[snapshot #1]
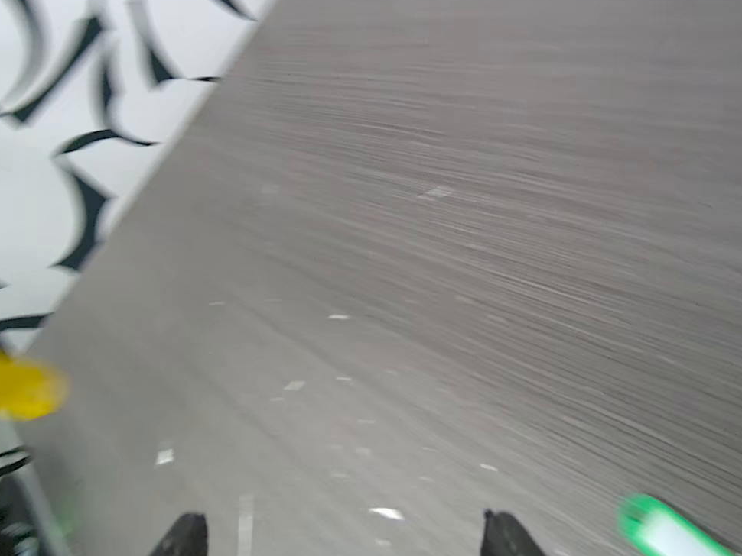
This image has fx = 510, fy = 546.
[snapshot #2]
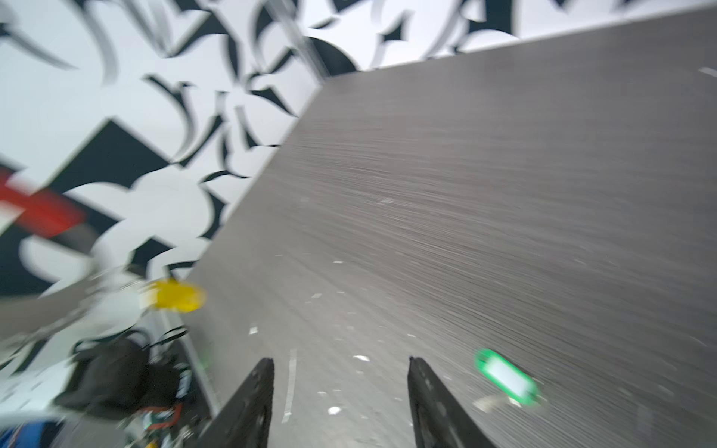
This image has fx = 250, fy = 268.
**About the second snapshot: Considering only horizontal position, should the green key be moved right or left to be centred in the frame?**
Left

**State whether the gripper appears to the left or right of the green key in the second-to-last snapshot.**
Left

